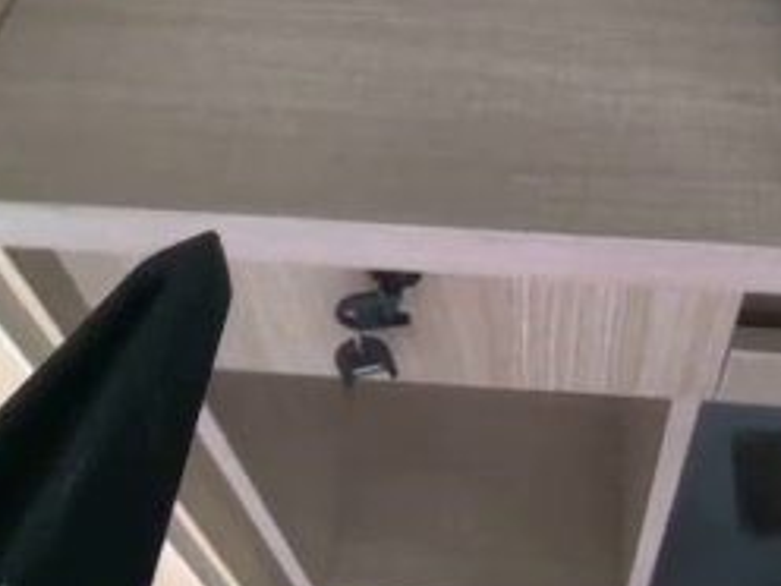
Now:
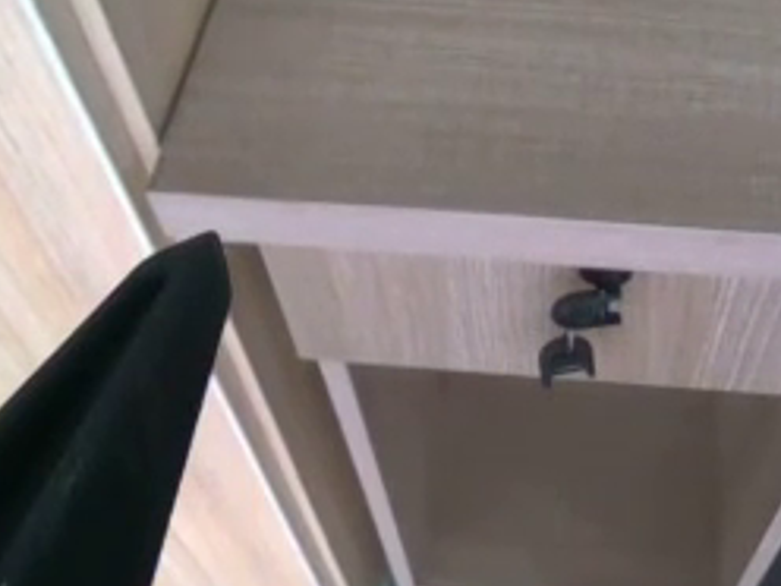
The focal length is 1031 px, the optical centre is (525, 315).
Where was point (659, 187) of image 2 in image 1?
[428, 187]
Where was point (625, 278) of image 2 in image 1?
[413, 280]
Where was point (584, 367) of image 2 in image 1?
[385, 367]
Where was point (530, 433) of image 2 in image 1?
[437, 435]
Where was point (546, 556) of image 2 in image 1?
[447, 558]
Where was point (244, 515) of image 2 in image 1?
hidden
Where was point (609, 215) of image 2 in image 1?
[372, 216]
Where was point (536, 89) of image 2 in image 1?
[319, 91]
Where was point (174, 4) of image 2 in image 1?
out of view
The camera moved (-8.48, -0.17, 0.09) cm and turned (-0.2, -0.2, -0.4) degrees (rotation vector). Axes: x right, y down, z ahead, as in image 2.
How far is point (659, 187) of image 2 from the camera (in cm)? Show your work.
Same point in image 1: (428, 187)
Lens distortion: small
Without the rotation = (428, 187) rotated by (0.2, 0.2, 0.4) degrees = (432, 183)
Shift in x = 432 − 659 = -227 px
Pixels from centre = 432 − 525 = -93 px
Depth = (focal length × move right − pixels from centre × move ahead) ÷ shift = (1031 × (-8.48) − (-93) × 0.09) ÷ (-227) = (-8742.88 − (-8.37)) ÷ (-227) = -8734.51 ÷ (-227) = 38.5 cm
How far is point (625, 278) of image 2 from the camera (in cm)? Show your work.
Same point in image 1: (413, 280)
Lens distortion: small
Without the rotation = (413, 280) rotated by (0.2, 0.2, 0.4) degrees = (417, 276)
Shift in x = 417 − 625 = -208 px
Pixels from centre = 417 − 525 = -108 px
Depth = (focal length × move right − pixels from centre × move ahead) ÷ shift = (1031 × (-8.48) − (-108) × 0.09) ÷ (-208) = (-8742.88 − (-9.72)) ÷ (-208) = -8733.16 ÷ (-208) = 42.0 cm
